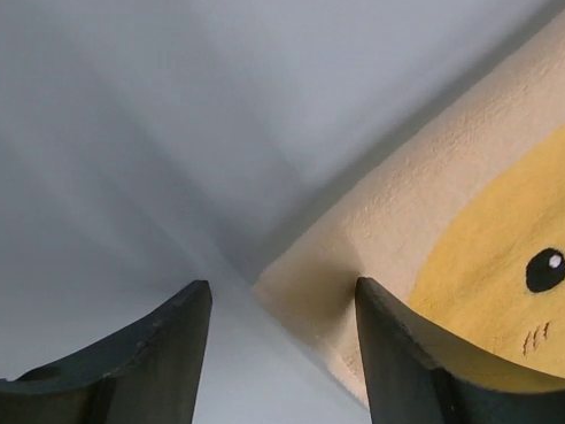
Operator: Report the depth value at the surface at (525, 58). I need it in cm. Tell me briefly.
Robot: In this image, the depth of the surface at (525, 58) is roughly 15.1 cm.
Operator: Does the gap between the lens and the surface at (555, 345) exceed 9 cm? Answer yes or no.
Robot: Yes.
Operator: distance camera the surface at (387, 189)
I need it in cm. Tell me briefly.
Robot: In camera coordinates, the surface at (387, 189) has a depth of 15.4 cm.
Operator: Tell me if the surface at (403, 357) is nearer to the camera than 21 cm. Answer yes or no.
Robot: Yes.
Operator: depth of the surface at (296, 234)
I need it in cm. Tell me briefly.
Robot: From where the picture was taken, the surface at (296, 234) is about 15.3 cm away.
